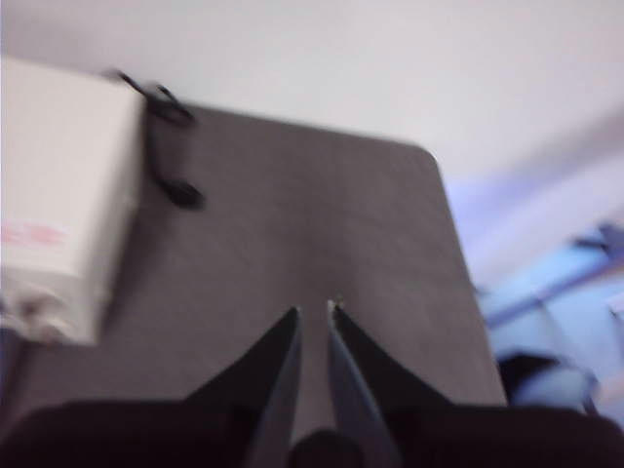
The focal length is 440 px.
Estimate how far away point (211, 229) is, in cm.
60.1
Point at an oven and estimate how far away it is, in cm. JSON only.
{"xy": [59, 195], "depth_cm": 33.5}
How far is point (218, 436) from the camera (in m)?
0.05
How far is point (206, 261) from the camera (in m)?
0.57
